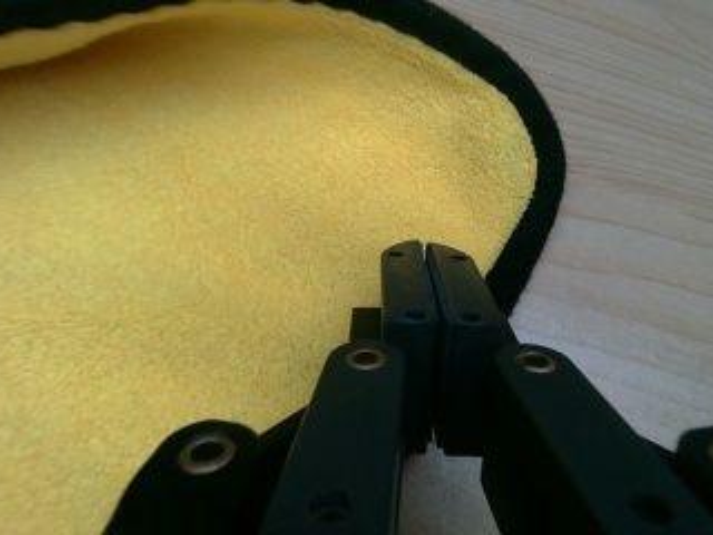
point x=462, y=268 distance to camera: 91 millimeters
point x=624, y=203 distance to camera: 134 millimeters
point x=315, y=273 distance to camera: 118 millimeters
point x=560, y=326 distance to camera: 115 millimeters
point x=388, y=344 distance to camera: 73 millimeters
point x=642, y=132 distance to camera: 148 millimeters
